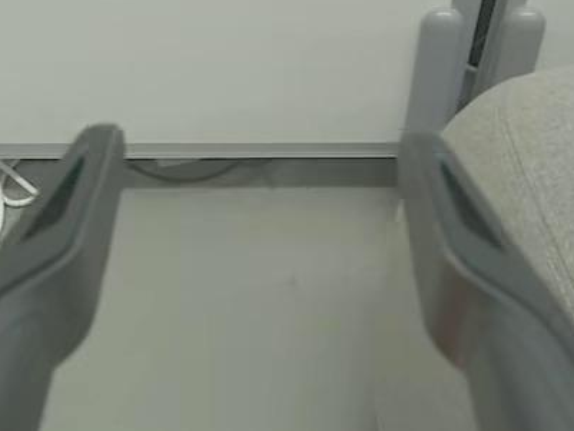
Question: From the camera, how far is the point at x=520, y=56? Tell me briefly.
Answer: 0.678 m or so.

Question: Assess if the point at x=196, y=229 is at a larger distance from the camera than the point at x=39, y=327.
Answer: yes

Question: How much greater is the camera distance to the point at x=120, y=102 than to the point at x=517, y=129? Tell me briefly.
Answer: Estimated 0.345 m.

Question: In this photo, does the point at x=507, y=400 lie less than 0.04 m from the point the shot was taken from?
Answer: no

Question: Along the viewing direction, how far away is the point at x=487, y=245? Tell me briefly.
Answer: Maybe 0.085 m.

